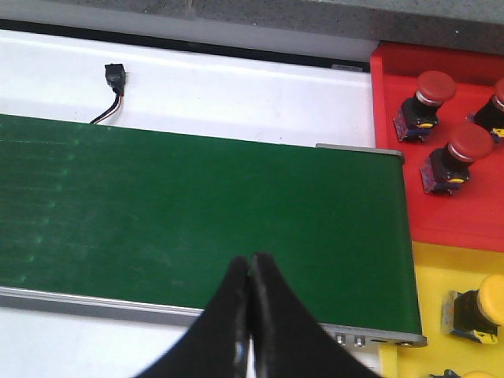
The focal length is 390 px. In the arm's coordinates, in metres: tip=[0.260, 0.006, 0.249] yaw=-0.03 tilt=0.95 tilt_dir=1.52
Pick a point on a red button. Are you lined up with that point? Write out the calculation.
Red button: at (436, 86)
Going straight down, the gripper lands at: (254, 370)
Error right in the picture ≈ 0.177 m
Error up in the picture ≈ 0.241 m
Picture right, in the arm's axes = (cos(yaw), sin(yaw)) = (cos(-0.03), sin(-0.03)) = (1.000, -0.030)
Picture up, in the arm's axes = (-sin(yaw), cos(yaw)) = (0.030, 1.000)
Move = error right × picture right + error up × picture up = 0.177 × (1.000, -0.030) + 0.241 × (0.030, 1.000) = (0.184, 0.236) m
Target = tip + move = (0.260, 0.006) + (0.184, 0.236) = (0.444, 0.242) m
Length of the move = √(0.184² + 0.236²) = 0.299 m
Lined up (within 0.02 m)? 0.299 ≥ 0.02, so no
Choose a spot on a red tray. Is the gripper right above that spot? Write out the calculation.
Red tray: at (468, 218)
Going straight down, the gripper lands at: (254, 370)
Error right in the picture ≈ 0.214 m
Error up in the picture ≈ 0.143 m
Picture right, in the arm's axes = (cos(yaw), sin(yaw)) = (cos(-0.03), sin(-0.03)) = (1.000, -0.030)
Picture up, in the arm's axes = (-sin(yaw), cos(yaw)) = (0.030, 1.000)
Move = error right × picture right + error up × picture up = 0.214 × (1.000, -0.030) + 0.143 × (0.030, 1.000) = (0.218, 0.137) m
Target = tip + move = (0.260, 0.006) + (0.218, 0.137) = (0.478, 0.143) m
Length of the move = √(0.218² + 0.137²) = 0.257 m
Lined up (within 0.02 m)? 0.257 ≥ 0.02, so no
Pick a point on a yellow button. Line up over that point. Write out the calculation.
Yellow button: at (491, 294)
Going straight down, the gripper lands at: (254, 370)
Error right in the picture ≈ 0.169 m
Error up in the picture ≈ 0.047 m
Picture right, in the arm's axes = (cos(yaw), sin(yaw)) = (cos(-0.03), sin(-0.03)) = (1.000, -0.030)
Picture up, in the arm's axes = (-sin(yaw), cos(yaw)) = (0.030, 1.000)
Move = error right × picture right + error up × picture up = 0.169 × (1.000, -0.030) + 0.047 × (0.030, 1.000) = (0.170, 0.042) m
Target = tip + move = (0.260, 0.006) + (0.170, 0.042) = (0.430, 0.048) m
Length of the move = √(0.170² + 0.042²) = 0.175 m
Lined up already (within 0.02 m)? 0.175 ≥ 0.02, so no
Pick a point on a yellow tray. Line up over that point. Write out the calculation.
Yellow tray: at (445, 268)
Going straight down, the gripper lands at: (254, 370)
Error right in the picture ≈ 0.177 m
Error up in the picture ≈ 0.093 m
Picture right, in the arm's axes = (cos(yaw), sin(yaw)) = (cos(-0.03), sin(-0.03)) = (1.000, -0.030)
Picture up, in the arm's axes = (-sin(yaw), cos(yaw)) = (0.030, 1.000)
Move = error right × picture right + error up × picture up = 0.177 × (1.000, -0.030) + 0.093 × (0.030, 1.000) = (0.180, 0.088) m
Target = tip + move = (0.260, 0.006) + (0.180, 0.088) = (0.440, 0.094) m
Length of the move = √(0.180² + 0.088²) = 0.200 m
Lined up already (within 0.02 m)? 0.200 ≥ 0.02, so no
